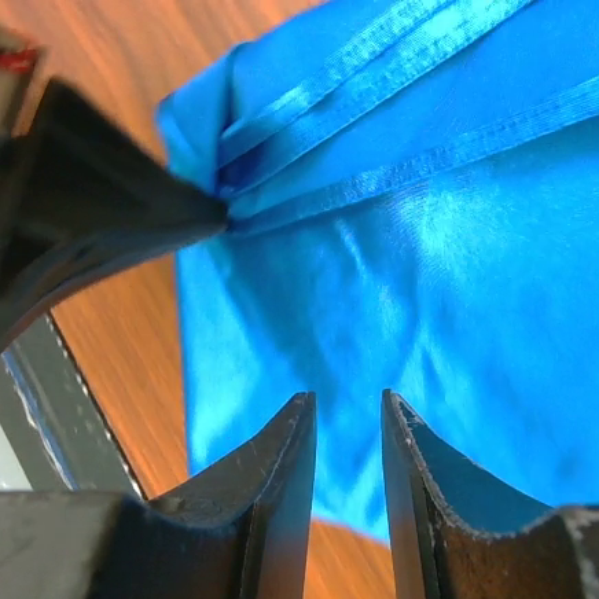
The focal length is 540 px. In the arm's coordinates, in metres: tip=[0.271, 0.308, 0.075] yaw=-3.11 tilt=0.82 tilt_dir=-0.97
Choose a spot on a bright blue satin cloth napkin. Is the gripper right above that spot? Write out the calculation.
Bright blue satin cloth napkin: at (507, 216)
Spot straight below the gripper: (430, 356)
Error right in the picture ≈ 0.026 m
Error up in the picture ≈ 0.051 m
Picture right, in the arm's axes = (cos(yaw), sin(yaw)) = (cos(-3.11), sin(-3.11)) = (-1.000, -0.032)
Picture up, in the arm's axes = (-sin(yaw), cos(yaw)) = (0.032, -1.000)
Move = error right * picture right + error up * picture up = 0.026 * (-1.000, -0.032) + 0.051 * (0.032, -1.000) = (-0.024, -0.052) m
Goal = tip + move = (0.271, 0.308) + (-0.024, -0.052) = (0.247, 0.256) m
Length of the move = sqrt((-0.024)^2 + (-0.052)^2) = 0.057 m
Lined up (within 0.02 m)? 0.057 >= 0.02, so no
